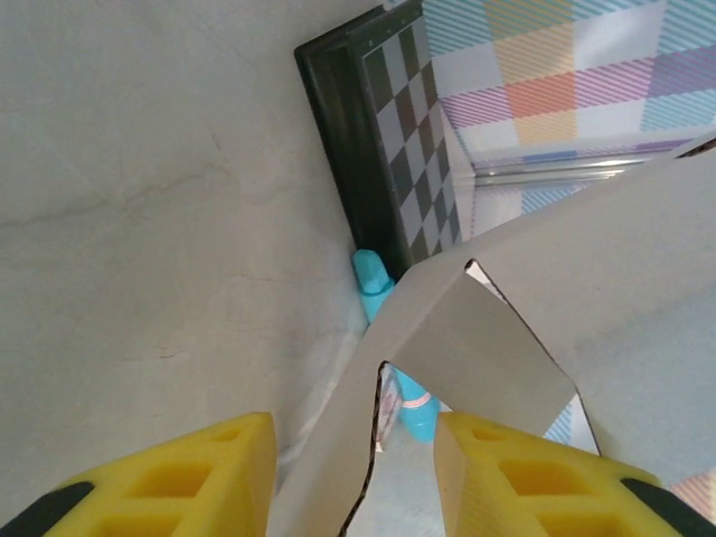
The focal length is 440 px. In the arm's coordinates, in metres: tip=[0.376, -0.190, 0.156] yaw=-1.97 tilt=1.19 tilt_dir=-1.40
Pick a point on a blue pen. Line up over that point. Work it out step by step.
Blue pen: pixel (421, 407)
Spot straight below the gripper: (3, 385)
Gap right in the image ≈ 0.348 m
Gap up in the image ≈ -0.080 m
Image right, in the arm's axes = (cos(yaw), sin(yaw)) = (cos(-1.97), sin(-1.97)) = (-0.389, -0.921)
Image up, in the arm's axes = (-sin(yaw), cos(yaw)) = (0.921, -0.389)
Move = gap right × image right + gap up × image up = 0.348 × (-0.389, -0.921) + (-0.080) × (0.921, -0.389) = (-0.209, -0.289) m
Goal = tip + move = (0.376, -0.190) + (-0.209, -0.289) = (0.167, -0.479) m
Distance to move = √((-0.209)² + (-0.289)²) = 0.357 m
Lined up before the move (within 0.02 m)? 0.357 ≥ 0.02, so no
